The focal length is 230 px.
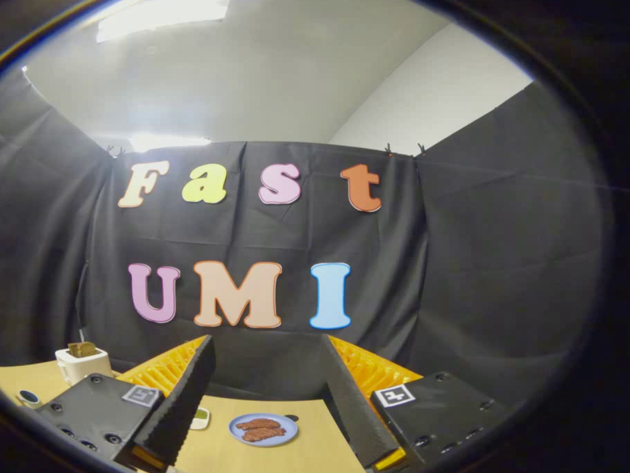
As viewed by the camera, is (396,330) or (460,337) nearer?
(460,337)

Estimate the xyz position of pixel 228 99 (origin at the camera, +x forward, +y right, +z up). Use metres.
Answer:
(1.601, -0.705, 1.452)

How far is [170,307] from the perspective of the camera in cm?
76.6

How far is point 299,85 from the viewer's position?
5.368ft

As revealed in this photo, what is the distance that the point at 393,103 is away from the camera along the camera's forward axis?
1.426 metres

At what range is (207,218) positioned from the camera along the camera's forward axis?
0.901m

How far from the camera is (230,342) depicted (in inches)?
29.21

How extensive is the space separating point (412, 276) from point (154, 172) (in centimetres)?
144.1

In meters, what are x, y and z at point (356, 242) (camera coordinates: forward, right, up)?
(0.916, 0.169, -0.027)

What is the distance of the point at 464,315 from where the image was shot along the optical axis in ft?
2.176

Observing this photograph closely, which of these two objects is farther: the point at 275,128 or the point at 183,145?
the point at 275,128

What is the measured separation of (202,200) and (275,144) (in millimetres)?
508

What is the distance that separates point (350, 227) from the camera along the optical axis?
94.2 centimetres

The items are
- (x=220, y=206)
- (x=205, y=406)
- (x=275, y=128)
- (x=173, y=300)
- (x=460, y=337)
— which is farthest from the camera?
(x=275, y=128)

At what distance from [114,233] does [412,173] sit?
1613mm

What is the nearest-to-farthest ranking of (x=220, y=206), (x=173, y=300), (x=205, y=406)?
1. (x=205, y=406)
2. (x=173, y=300)
3. (x=220, y=206)

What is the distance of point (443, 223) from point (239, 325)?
970mm

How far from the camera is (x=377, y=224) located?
957mm

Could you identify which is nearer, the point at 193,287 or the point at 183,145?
the point at 193,287

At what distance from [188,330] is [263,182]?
0.815 metres

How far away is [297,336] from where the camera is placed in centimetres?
76.4

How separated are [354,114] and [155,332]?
8.497 feet

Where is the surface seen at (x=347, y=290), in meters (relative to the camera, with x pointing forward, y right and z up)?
(0.835, 0.129, -0.231)
